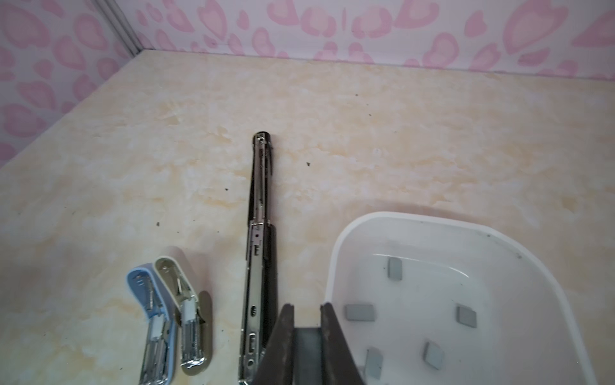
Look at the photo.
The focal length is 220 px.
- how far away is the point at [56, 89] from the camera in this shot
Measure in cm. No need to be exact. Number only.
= 50
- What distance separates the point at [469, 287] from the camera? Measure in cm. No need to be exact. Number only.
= 21
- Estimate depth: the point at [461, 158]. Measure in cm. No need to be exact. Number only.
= 30
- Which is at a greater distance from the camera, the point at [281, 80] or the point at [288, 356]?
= point at [281, 80]
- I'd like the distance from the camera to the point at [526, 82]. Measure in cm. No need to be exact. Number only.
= 36
